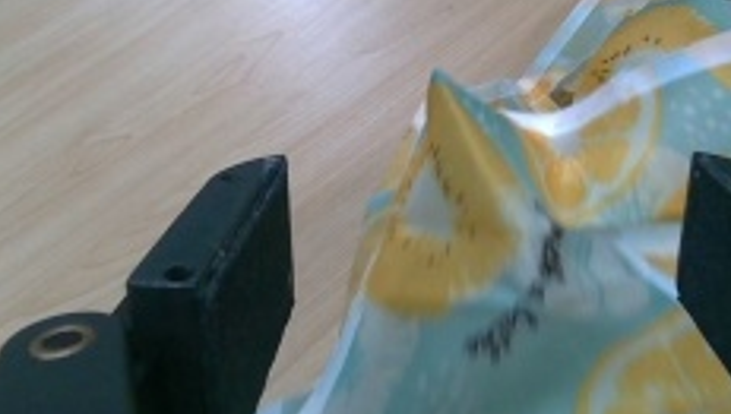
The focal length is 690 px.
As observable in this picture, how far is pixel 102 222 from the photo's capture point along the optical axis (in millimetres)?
317

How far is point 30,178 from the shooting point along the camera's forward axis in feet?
1.115

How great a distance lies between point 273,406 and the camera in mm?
251

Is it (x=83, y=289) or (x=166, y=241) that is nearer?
(x=166, y=241)

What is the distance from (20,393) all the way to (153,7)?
38.4cm

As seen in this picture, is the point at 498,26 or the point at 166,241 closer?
the point at 166,241

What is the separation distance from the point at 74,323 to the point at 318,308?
207 millimetres

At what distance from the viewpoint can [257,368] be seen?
9.0 cm

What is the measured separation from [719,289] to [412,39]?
11.72 inches

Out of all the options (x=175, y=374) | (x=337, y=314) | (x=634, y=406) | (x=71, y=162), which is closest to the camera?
(x=175, y=374)

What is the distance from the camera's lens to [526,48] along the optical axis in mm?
350

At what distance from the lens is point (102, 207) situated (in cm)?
32.3

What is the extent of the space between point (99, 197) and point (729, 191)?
0.295 meters

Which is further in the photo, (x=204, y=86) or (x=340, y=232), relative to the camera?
(x=204, y=86)

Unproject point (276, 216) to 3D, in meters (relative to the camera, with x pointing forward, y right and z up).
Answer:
(0.096, -0.012, -0.001)

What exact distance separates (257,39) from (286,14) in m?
0.024

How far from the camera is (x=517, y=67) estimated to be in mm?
342

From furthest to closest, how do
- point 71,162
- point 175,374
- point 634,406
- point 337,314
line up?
point 71,162, point 337,314, point 634,406, point 175,374

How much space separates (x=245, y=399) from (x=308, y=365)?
0.595 feet

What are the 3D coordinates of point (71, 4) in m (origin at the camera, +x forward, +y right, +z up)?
(0.420, -0.177, 0.123)

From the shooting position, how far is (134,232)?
31.2cm

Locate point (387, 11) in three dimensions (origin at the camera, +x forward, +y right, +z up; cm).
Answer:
(38.1, 1.3, 11.0)

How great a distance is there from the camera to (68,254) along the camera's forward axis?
1.016 ft
